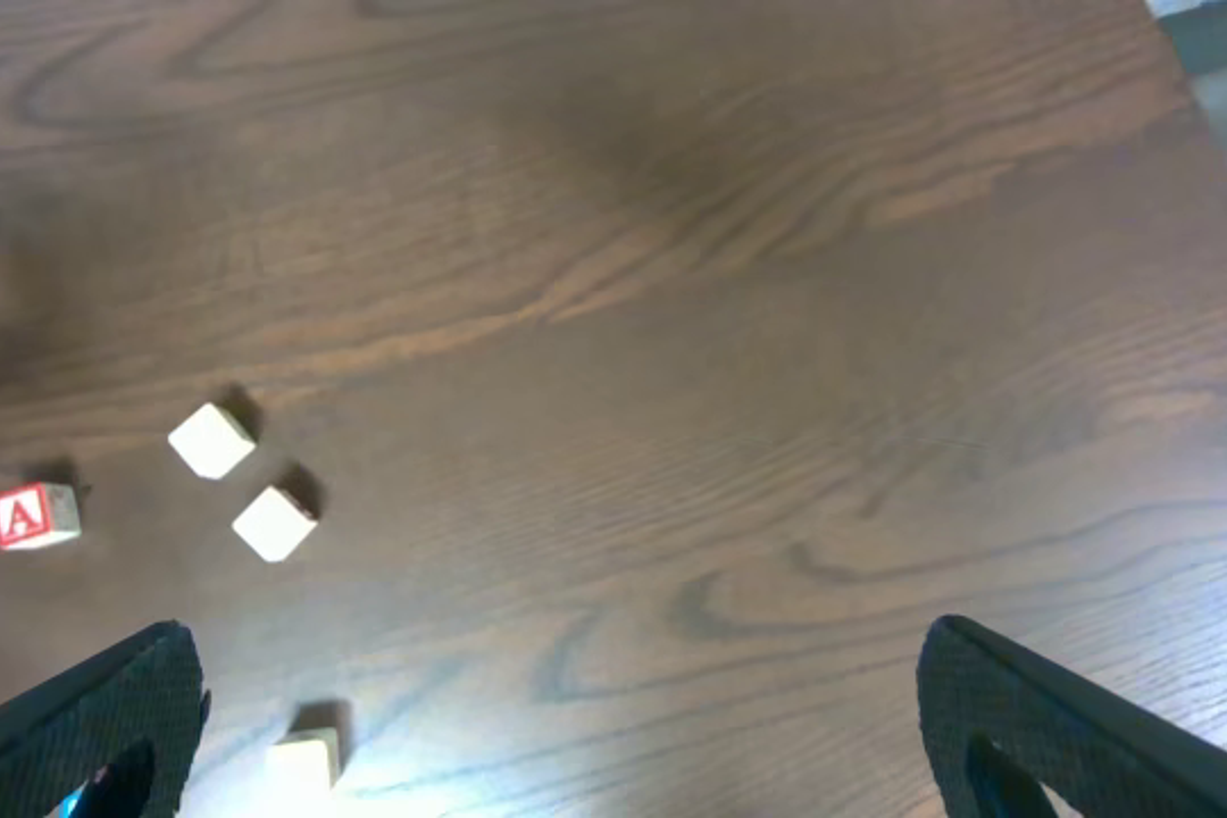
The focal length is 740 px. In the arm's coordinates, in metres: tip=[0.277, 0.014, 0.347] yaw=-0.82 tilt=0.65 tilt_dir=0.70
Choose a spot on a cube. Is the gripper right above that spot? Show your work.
Cube: pixel (32, 512)
Going straight down, the gripper lands at: (529, 592)
Error right in the image: about -0.280 m
Error up in the image: about 0.043 m
Image right, in the arm's axes = (cos(yaw), sin(yaw)) = (cos(-0.82), sin(-0.82)) = (0.682, -0.731)
Image up, in the arm's axes = (-sin(yaw), cos(yaw)) = (0.731, 0.682)
Move = error right * image right + error up * image up = -0.280 * (0.682, -0.731) + 0.043 * (0.731, 0.682) = (-0.160, 0.234) m
New position = tip + move = (0.277, 0.014) + (-0.160, 0.234) = (0.117, 0.248) m
Distance to move = sqrt((-0.160)^2 + 0.234^2) = 0.283 m
Lined up (within 0.02 m)? 0.283 >= 0.02, so no
